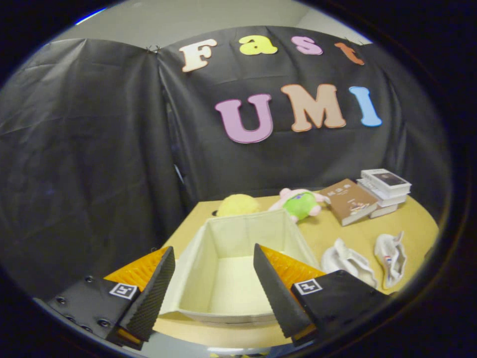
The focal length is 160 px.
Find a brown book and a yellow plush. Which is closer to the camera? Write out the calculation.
Brown book: at (348, 201), depth ~ 45.4 cm
Yellow plush: at (237, 205), depth ~ 56.2 cm
Depths: 45.4 < 56.2
Closer to the camera: brown book
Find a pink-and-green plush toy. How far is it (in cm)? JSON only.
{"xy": [300, 203], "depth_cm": 47.5}
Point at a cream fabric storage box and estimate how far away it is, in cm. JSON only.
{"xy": [236, 233], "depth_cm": 37.7}
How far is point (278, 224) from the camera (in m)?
0.35
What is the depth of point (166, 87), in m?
0.86
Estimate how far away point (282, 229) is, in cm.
35.3
